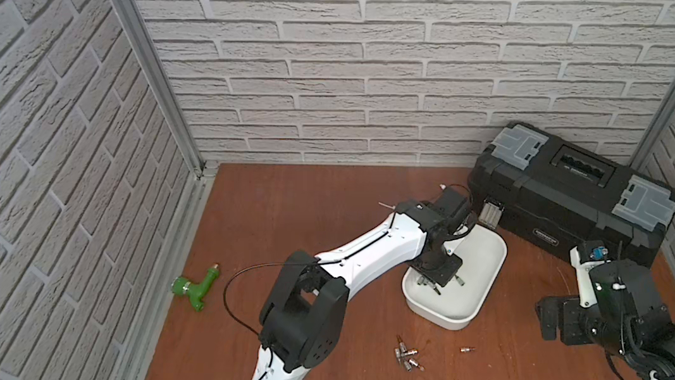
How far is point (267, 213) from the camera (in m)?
1.132
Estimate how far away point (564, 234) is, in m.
0.959
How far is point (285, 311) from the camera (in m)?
0.574
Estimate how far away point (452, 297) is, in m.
0.985
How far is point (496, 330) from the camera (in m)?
0.939
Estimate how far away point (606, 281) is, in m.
0.548
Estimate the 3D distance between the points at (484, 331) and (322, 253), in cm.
48.1
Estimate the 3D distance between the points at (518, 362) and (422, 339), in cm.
19.1
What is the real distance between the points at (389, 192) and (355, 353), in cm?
42.7
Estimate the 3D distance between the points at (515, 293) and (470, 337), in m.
0.147
